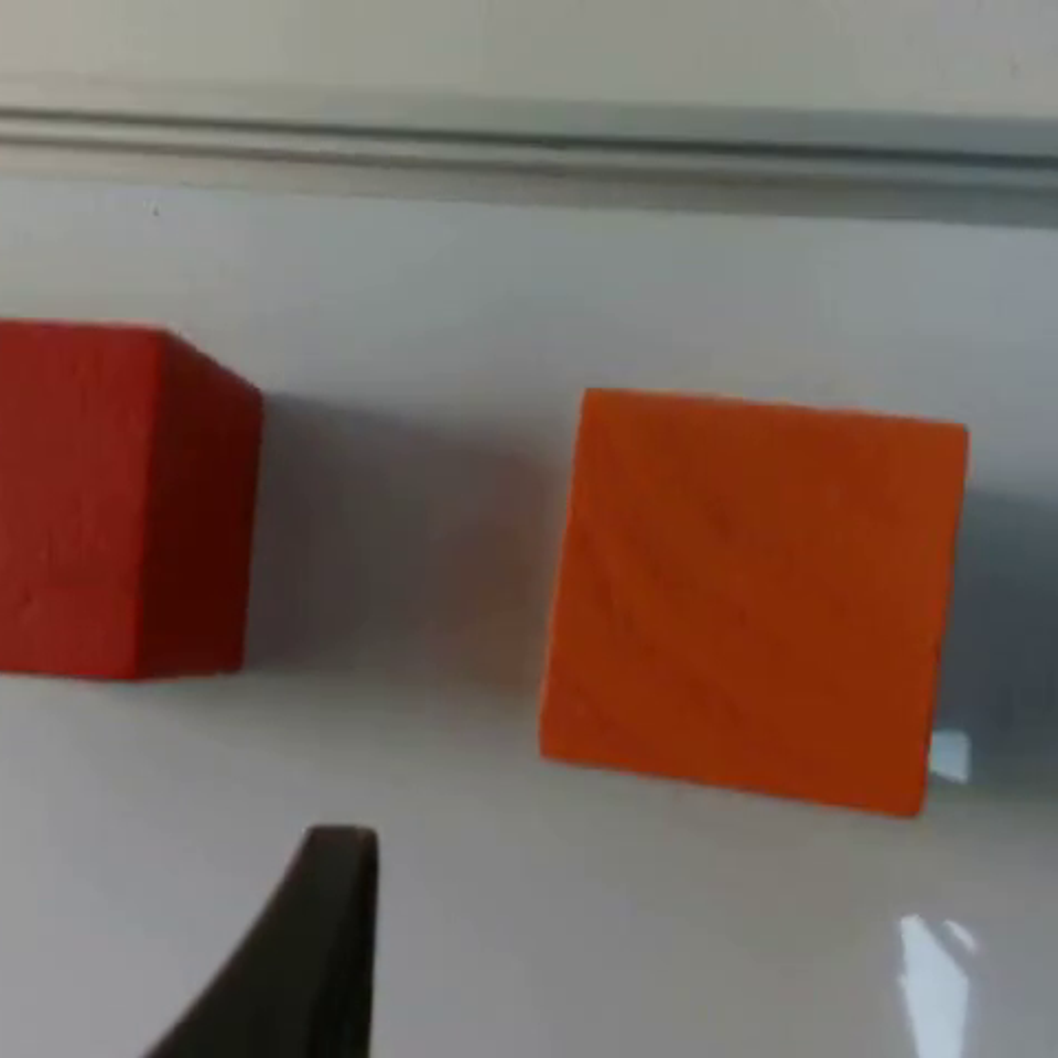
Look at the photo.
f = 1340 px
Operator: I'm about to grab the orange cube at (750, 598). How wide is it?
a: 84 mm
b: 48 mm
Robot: b
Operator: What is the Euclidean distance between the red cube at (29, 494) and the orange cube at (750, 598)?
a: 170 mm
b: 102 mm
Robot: b
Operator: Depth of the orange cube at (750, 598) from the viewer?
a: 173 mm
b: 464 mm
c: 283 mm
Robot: a
